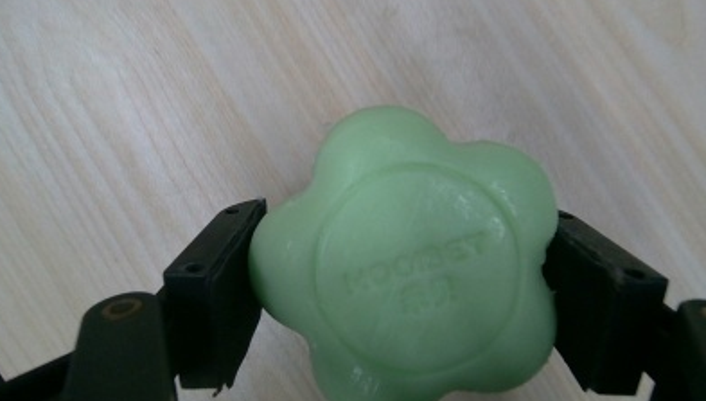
Operator: What's the distance to point 137,27 from the camera position?
Robot: 11.9 cm
Operator: Of point 128,98 and the green flower-shaped soap seen at 414,268, which one is farther from the camera?
Robot: Point 128,98
Operator: If you measured straight from point 105,153 to the green flower-shaped soap seen at 414,268 with a ruler, what would you get?
Robot: 10.9 cm
